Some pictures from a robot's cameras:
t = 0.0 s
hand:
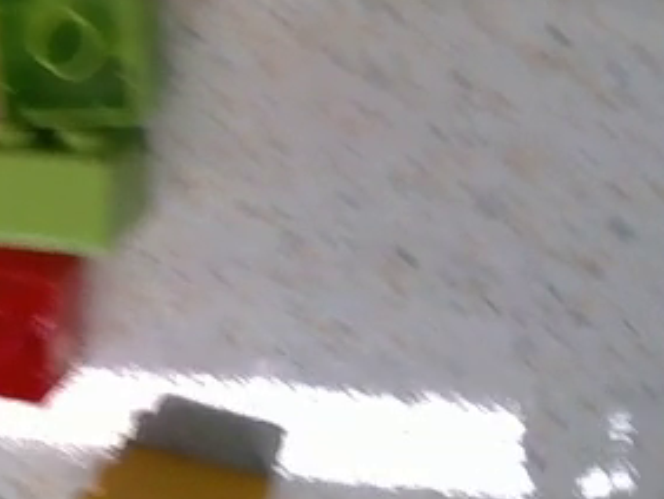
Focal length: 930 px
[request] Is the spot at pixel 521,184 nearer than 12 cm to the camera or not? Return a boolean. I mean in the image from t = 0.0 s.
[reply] false
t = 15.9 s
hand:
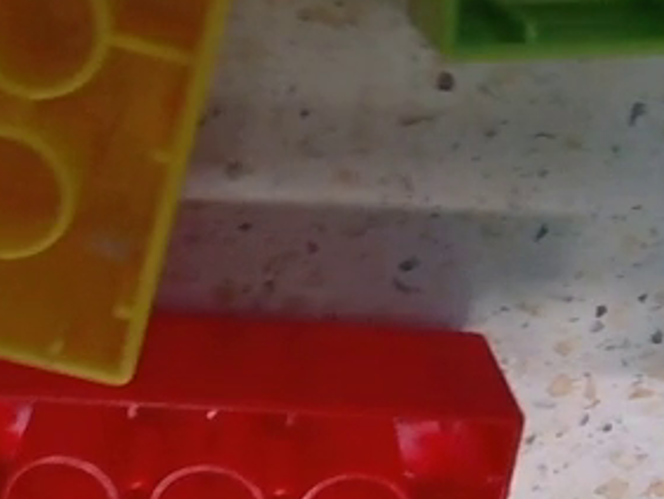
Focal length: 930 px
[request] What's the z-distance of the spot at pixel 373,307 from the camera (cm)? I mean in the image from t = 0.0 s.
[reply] Around 21.6 cm.
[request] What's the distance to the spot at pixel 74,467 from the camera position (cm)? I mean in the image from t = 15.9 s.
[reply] Maybe 9.6 cm.
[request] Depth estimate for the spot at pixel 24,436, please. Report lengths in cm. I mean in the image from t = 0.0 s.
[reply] Its depth is about 23.2 cm.
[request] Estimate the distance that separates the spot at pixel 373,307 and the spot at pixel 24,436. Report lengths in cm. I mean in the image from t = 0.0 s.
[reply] About 9.7 cm.
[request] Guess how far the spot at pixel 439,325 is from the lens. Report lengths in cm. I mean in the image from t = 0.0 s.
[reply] That's 21.6 cm.
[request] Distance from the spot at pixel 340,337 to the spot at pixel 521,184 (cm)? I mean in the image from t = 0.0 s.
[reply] Approximately 5.4 cm.
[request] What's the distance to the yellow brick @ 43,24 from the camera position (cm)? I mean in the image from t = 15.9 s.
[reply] Roughly 8.4 cm from the viewpoint.
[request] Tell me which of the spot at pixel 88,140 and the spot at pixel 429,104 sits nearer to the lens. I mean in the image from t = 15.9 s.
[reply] The spot at pixel 88,140 sits closer.
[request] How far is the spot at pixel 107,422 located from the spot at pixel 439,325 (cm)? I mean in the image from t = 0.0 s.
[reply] About 8.7 cm.
